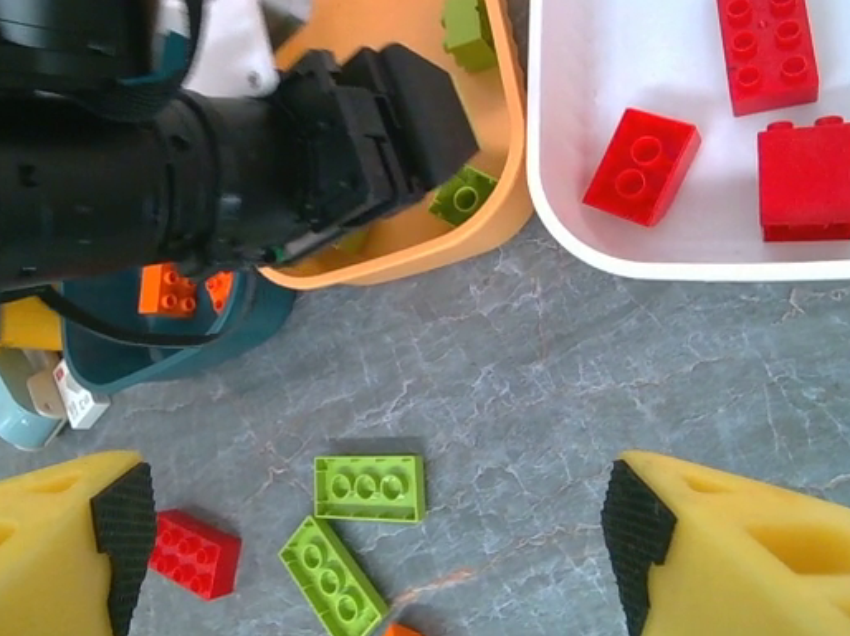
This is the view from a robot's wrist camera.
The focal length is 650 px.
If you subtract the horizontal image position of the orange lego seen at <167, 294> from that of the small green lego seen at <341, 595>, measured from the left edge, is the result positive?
Yes.

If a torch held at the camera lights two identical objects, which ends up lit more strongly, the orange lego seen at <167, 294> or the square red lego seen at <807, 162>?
The square red lego.

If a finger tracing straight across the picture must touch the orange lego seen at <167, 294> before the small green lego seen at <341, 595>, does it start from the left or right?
Left.

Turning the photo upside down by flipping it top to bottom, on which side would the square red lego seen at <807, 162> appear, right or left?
Right.

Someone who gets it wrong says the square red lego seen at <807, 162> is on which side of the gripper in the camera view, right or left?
Left.

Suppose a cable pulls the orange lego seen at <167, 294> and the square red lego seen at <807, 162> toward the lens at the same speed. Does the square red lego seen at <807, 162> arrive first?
Yes.

